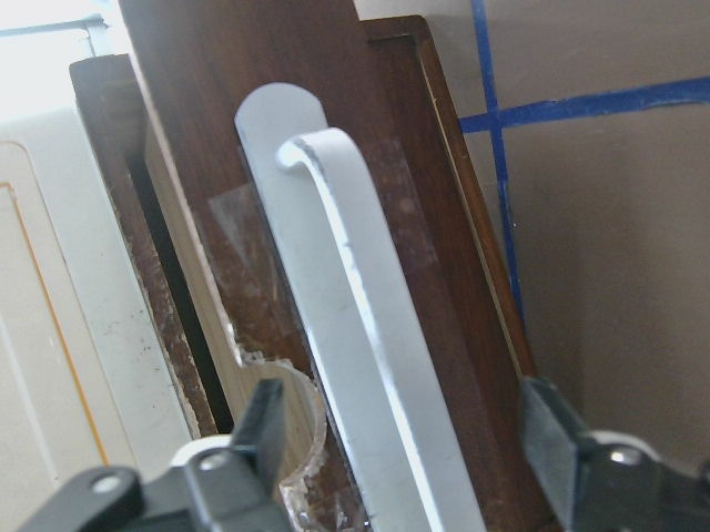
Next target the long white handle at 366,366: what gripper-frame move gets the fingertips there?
Left: 1.1 centimetres, up: 0.7 centimetres, forward: 0.2 centimetres
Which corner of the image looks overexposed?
The top left corner.
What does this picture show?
A gripper's dark fingers reach toward a long white handle mounted on a dark brown wooden panel, with a brown surface marked with blue tape on one side and a whitish panel on the other.
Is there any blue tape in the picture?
Yes, there is.
